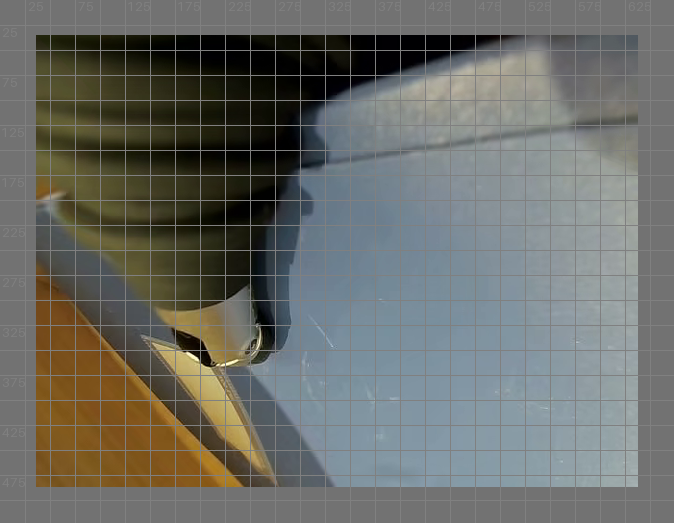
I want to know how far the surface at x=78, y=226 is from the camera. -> 8.1 cm
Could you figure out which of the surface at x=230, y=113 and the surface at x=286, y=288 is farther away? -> The surface at x=286, y=288
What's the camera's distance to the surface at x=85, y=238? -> 8.3 cm
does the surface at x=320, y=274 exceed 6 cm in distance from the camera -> Yes
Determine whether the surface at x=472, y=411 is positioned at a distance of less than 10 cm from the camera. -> Yes
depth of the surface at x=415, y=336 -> 7.7 cm
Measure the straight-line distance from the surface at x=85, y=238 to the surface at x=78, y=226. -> 0.4 cm
